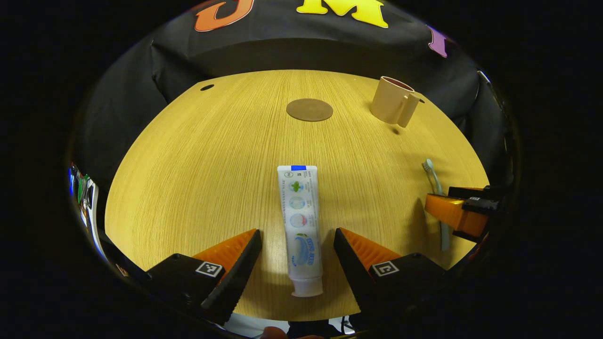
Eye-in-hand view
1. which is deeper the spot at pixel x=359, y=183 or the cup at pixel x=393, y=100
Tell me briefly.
the cup at pixel x=393, y=100
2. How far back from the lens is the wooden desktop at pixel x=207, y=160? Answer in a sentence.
It's about 191 mm away.
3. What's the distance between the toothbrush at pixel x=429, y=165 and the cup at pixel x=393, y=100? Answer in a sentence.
I'd say 147 mm.
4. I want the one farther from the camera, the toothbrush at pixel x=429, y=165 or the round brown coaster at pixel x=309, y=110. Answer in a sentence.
The round brown coaster is further.
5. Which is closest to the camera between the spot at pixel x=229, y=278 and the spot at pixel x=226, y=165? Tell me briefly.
The spot at pixel x=229, y=278, it seems.
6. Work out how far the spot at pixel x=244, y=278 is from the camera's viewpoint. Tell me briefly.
80 mm.
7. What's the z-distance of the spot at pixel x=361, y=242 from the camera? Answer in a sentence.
That's 108 mm.
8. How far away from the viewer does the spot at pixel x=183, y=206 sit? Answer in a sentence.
The depth is 149 mm.
